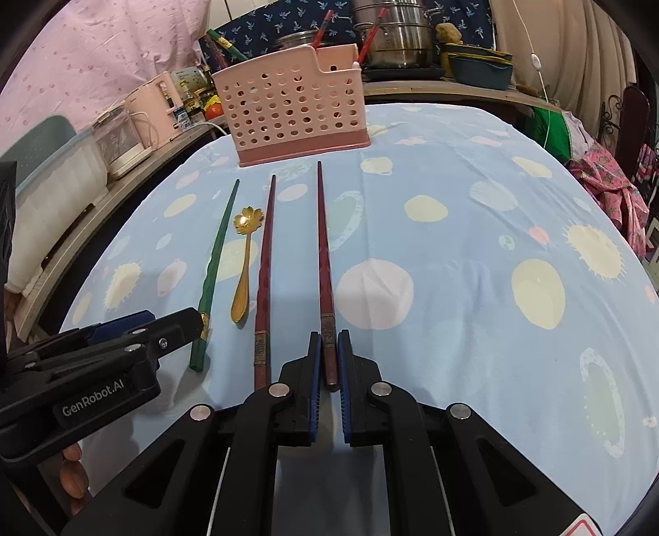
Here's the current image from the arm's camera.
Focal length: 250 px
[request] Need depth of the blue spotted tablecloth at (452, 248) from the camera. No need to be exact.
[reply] Its depth is about 15 cm.
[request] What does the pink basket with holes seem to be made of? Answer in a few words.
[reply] Plastic
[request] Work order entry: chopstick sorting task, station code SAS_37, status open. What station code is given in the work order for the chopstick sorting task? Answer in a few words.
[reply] SAS_37
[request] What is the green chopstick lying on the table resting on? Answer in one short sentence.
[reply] The green chopstick is resting on a light blue patterned cloth.
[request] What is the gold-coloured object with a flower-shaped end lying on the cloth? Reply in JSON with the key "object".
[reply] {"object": "spoon"}
